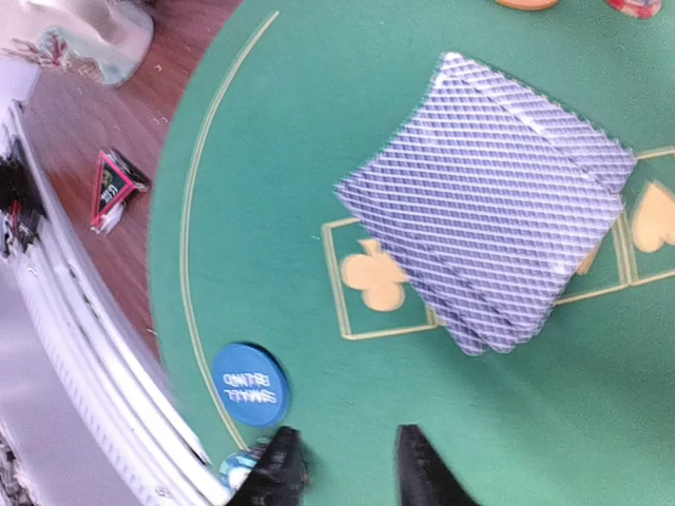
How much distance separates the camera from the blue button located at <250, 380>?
Around 181 mm
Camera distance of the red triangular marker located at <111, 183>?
Around 228 mm
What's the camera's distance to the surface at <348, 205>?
Around 140 mm
